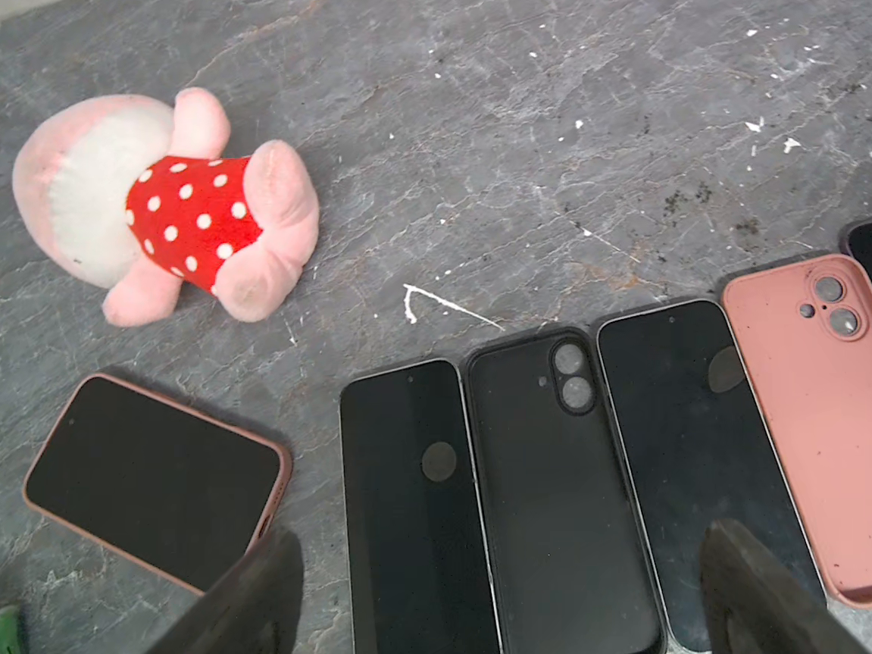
If the plush toy were shoved to the left across the picture, would it head toward the edge or the middle? -> the edge
Coming at the plush toy from the side nearest the gripper: is that from the right or left in the image? -> right
Which way should the wrist camera pan, left or right, to bring the pink phone case seen at [286, 461] to the middle of the image? -> left
